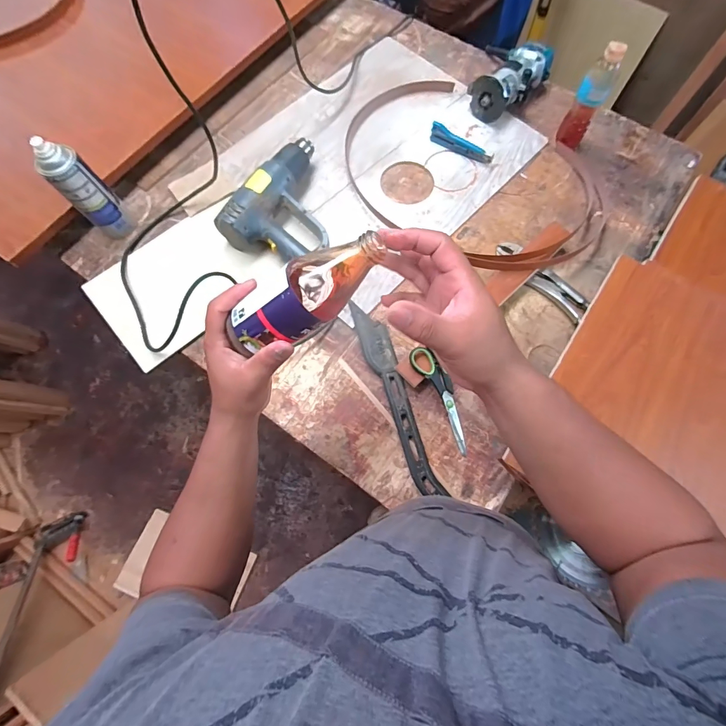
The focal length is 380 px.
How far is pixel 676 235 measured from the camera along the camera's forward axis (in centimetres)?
67.3

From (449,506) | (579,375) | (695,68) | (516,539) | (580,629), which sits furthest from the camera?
(695,68)

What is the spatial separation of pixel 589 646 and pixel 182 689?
0.753 feet

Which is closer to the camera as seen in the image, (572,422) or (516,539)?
(572,422)

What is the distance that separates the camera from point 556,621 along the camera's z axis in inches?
8.37

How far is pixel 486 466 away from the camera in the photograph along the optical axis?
0.597 meters

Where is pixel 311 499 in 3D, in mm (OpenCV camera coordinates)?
(-187, 508, 1408)

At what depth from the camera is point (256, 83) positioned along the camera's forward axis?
0.875m

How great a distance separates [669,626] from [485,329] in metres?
0.208

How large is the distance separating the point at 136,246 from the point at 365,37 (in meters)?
0.754

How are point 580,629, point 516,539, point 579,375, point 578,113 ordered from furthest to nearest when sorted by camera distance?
point 578,113
point 579,375
point 516,539
point 580,629

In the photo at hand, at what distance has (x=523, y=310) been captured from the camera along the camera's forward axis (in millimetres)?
683

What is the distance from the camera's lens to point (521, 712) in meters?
0.179

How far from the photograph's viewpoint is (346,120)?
84.1 cm

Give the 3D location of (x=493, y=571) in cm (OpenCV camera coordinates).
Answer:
(10.2, 16.2, 28.7)

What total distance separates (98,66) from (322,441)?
3.173 feet

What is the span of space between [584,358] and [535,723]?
0.513 metres

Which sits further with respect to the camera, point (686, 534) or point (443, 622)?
point (686, 534)

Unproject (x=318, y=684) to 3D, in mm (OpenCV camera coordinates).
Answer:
(-24, 174, 205)

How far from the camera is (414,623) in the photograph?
243mm

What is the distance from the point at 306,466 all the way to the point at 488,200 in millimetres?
1110

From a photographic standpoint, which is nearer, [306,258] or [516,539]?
[306,258]

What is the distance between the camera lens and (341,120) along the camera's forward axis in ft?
2.768
